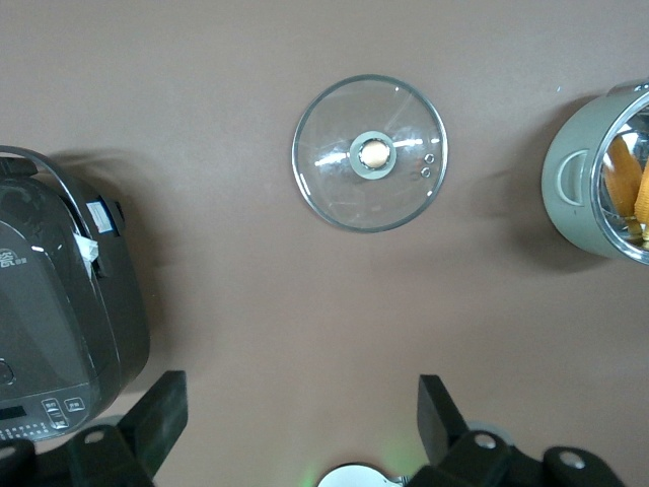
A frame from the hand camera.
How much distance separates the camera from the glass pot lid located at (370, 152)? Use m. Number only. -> 0.580
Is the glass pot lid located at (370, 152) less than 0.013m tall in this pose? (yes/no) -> No.
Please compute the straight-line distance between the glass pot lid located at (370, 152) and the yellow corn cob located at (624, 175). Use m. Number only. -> 0.363
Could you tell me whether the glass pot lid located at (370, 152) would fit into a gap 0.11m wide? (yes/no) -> No.
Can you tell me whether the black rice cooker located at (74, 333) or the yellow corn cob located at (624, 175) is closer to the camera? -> black rice cooker
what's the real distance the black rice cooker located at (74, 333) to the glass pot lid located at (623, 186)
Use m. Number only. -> 0.758
